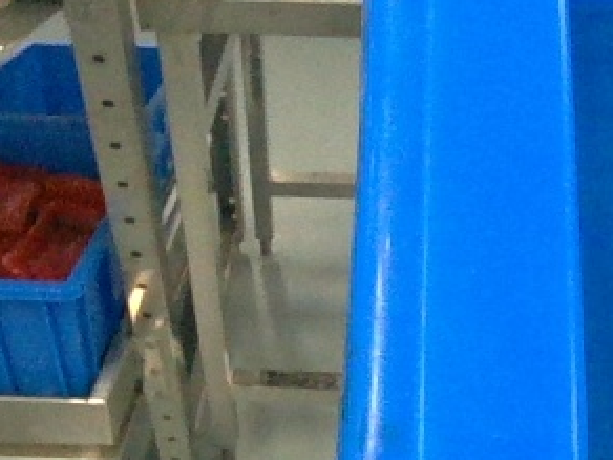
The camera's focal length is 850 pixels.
* **more distant: pixel (124, 406) or pixel (129, 59):** Pixel (124, 406).
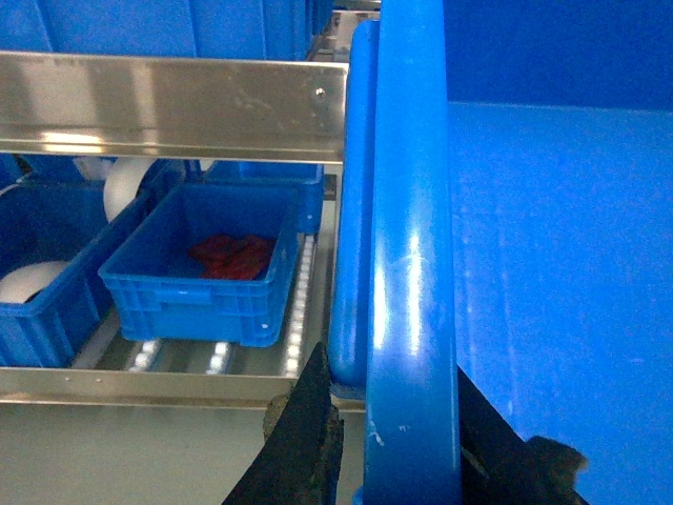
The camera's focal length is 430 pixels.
* **more distant: pixel (390, 478) or pixel (554, 395):** Pixel (554, 395).
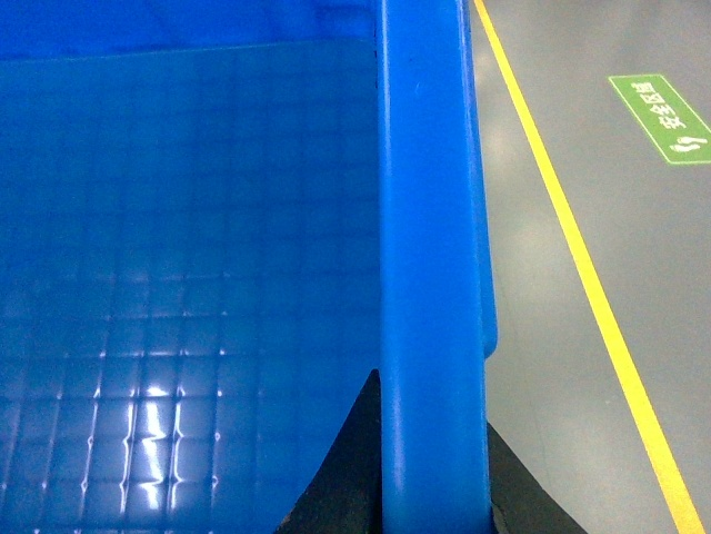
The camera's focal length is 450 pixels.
* **more distant: pixel (410, 216) or pixel (253, 439):** Pixel (253, 439).
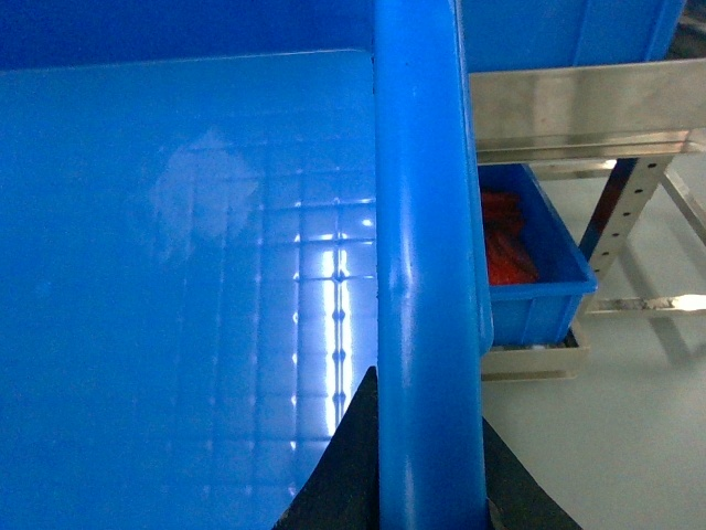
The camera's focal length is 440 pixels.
* **more distant: pixel (362, 62) or the perforated rack leg at (624, 221):** The perforated rack leg at (624, 221).
